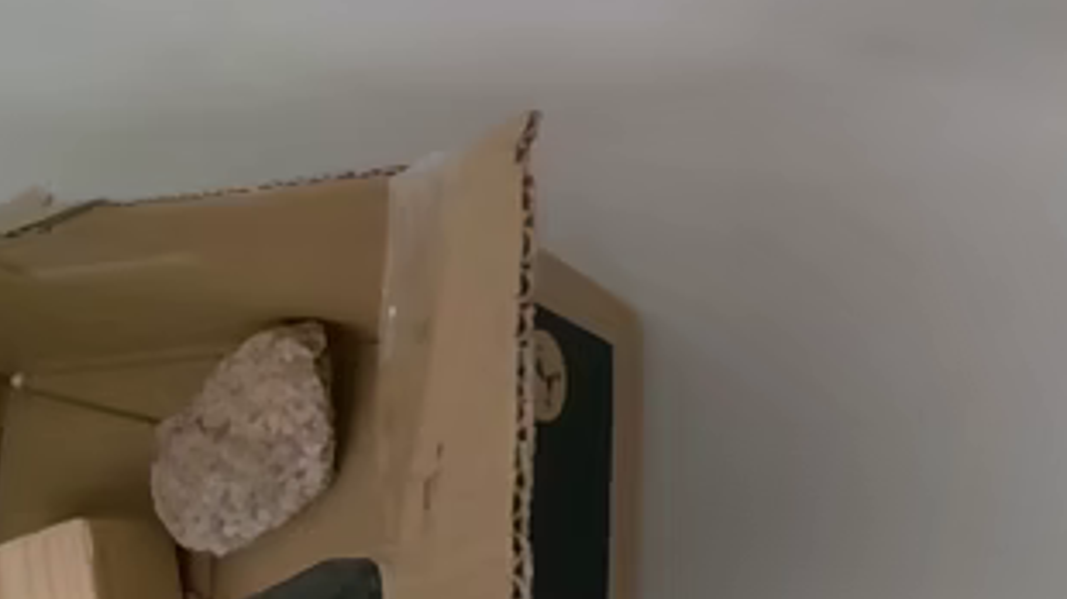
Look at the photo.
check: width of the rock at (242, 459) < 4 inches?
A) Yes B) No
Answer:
A
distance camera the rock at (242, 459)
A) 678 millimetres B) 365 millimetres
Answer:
B
